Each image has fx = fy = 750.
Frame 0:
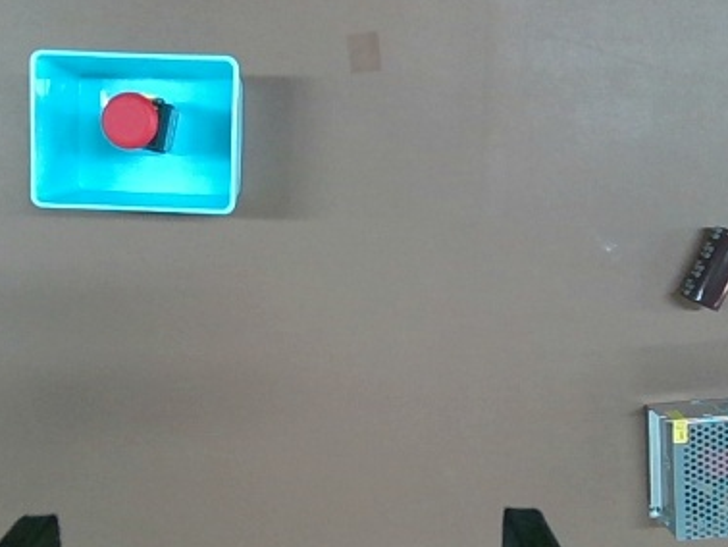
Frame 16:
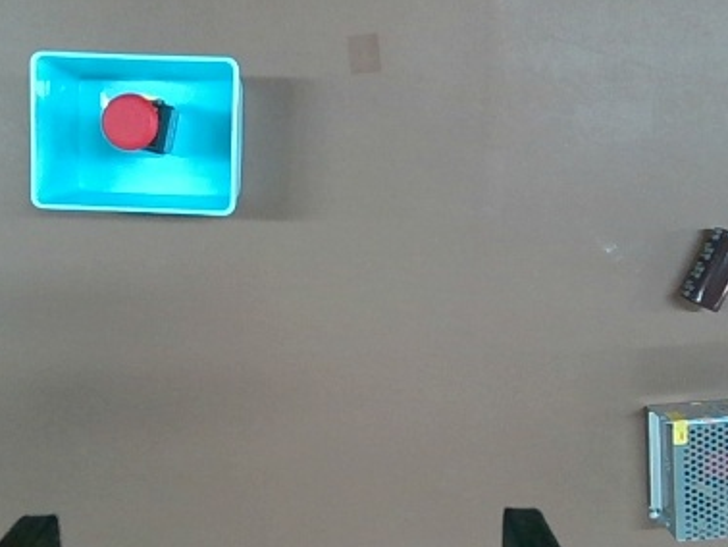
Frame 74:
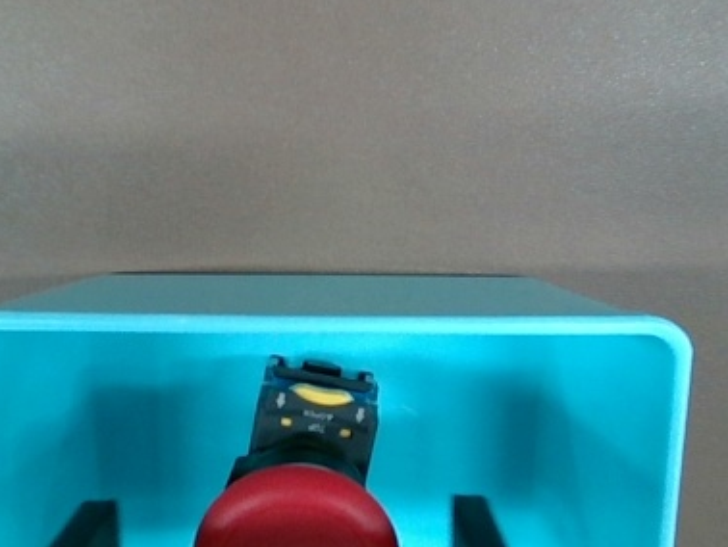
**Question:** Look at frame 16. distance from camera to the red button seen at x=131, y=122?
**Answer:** That's 49.3 cm.

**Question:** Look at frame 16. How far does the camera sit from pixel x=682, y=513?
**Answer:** Depth: 59.4 cm.

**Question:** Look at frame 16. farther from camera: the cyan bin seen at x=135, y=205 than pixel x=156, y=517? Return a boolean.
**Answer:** false

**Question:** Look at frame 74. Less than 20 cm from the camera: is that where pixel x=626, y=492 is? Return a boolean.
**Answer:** true

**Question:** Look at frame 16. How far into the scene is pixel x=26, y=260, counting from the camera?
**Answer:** It's about 58.4 cm away.

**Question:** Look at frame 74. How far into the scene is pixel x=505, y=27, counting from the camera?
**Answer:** The camera is 19.2 cm from pixel x=505, y=27.

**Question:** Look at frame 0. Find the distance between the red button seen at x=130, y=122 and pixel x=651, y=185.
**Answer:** Around 39.6 cm.

